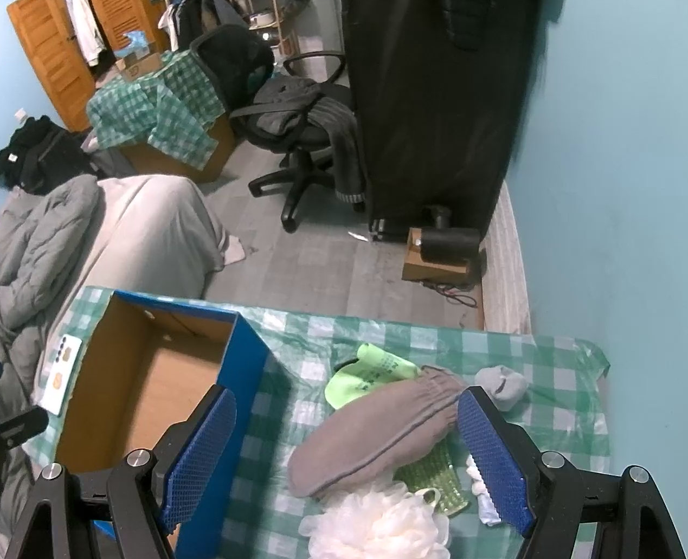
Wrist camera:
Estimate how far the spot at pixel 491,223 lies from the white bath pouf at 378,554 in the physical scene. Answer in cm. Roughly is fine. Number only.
115
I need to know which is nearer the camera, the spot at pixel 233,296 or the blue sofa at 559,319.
no blue sofa in view
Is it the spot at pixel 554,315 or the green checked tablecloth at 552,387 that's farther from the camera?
spot at pixel 554,315
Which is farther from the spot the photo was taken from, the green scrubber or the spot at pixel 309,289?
spot at pixel 309,289
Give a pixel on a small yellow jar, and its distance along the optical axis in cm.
no small yellow jar visible
